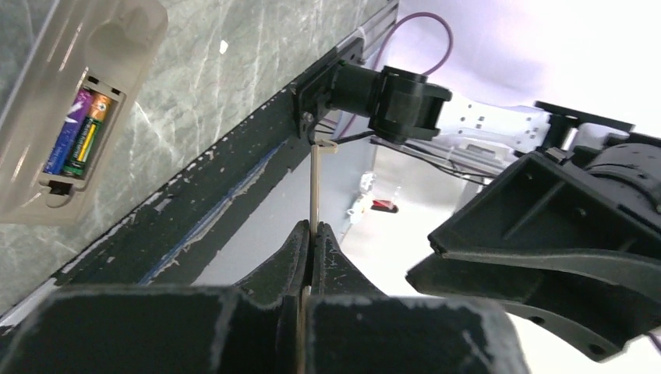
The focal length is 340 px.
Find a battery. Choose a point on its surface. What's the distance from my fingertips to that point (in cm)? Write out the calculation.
Where the fingertips would meet: at (315, 228), depth ≈ 14.9 cm
Battery: at (79, 109), depth ≈ 16.0 cm
Ahead = object depth - fingertip depth = 16.0 - 14.9 = 1.1 cm
Right of the fingertips ≈ -11.5 cm
Down from the fingertips ≈ -5.6 cm
Straight-line distance = sqrt(ahead^2 + right^2 + down^2) = sqrt(1.1^2 + (-11.5)^2 + (-5.6)^2) = 12.8 cm
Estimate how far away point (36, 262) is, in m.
0.187
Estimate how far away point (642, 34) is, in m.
0.501
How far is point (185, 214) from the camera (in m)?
0.287
